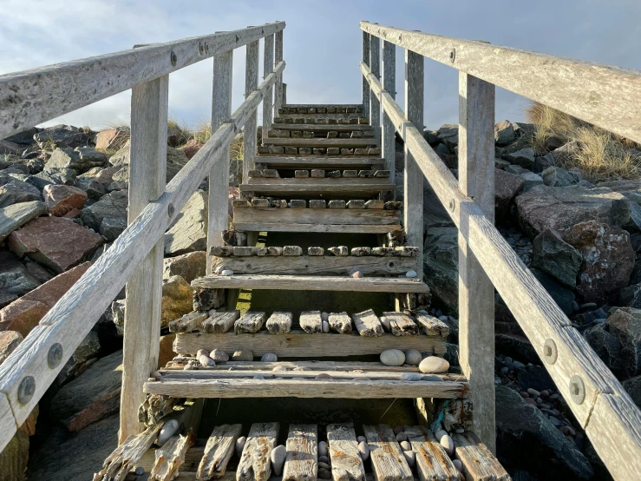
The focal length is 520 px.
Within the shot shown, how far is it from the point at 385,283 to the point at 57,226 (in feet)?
11.9

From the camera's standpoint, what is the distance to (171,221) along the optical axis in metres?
2.22

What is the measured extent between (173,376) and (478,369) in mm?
1271

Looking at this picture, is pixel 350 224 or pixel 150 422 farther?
pixel 350 224

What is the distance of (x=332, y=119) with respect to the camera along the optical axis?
20.6ft

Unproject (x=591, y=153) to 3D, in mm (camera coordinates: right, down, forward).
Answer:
(3731, -1202, 7145)

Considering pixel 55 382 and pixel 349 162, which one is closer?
pixel 55 382

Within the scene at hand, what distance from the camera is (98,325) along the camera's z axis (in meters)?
3.79

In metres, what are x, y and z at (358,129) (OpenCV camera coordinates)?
(0.44, -1.26, 5.91)

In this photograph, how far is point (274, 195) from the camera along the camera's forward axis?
4.65 m

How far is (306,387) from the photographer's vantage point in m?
2.04

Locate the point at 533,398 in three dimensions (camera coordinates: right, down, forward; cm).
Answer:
(139, 102, 337)

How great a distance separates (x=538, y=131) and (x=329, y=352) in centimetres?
676

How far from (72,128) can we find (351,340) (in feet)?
31.3

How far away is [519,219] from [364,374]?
11.9 feet

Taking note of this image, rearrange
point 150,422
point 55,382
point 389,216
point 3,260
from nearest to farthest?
point 150,422 < point 55,382 < point 389,216 < point 3,260

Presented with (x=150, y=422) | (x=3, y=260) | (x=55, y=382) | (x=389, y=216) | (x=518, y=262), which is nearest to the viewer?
(x=518, y=262)

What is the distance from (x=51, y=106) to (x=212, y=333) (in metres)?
1.43

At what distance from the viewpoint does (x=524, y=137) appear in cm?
800

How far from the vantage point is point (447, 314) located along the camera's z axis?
4.20m

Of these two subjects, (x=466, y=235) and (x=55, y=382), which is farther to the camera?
(x=55, y=382)

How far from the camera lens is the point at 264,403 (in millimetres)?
2436

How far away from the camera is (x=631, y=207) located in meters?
5.29
